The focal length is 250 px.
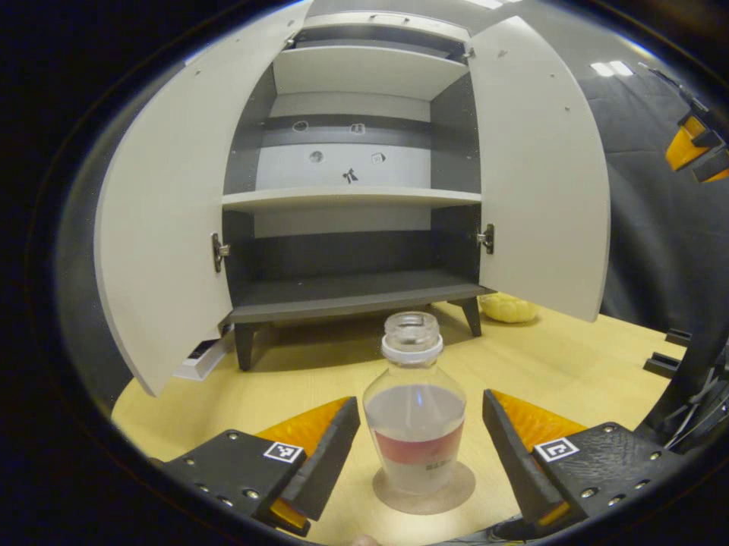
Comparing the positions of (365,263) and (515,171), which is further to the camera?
(365,263)

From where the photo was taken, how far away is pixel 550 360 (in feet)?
1.10

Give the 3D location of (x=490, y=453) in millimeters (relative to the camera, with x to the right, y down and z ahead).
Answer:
(133, 248, 182)

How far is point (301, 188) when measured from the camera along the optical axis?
0.36m

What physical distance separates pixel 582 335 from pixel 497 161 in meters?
0.50

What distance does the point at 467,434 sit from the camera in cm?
22.4

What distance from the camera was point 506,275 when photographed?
38.5cm

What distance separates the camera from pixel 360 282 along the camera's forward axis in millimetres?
556

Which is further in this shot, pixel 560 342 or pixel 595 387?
pixel 560 342

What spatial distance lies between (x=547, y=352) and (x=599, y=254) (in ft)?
0.93

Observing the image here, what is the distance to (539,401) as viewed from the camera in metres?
0.24

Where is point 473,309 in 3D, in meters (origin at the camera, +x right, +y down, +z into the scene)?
(0.231, 0.089, 0.477)

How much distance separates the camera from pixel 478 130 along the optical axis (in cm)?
41.1

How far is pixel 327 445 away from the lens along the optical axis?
0.281ft

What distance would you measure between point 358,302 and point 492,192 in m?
0.35

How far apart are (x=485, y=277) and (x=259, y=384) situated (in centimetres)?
49.6

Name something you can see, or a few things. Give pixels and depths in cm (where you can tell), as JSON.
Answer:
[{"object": "bottle", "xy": [414, 422], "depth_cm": 10.9}, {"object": "coaster", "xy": [424, 491]}]

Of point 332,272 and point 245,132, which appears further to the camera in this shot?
point 332,272
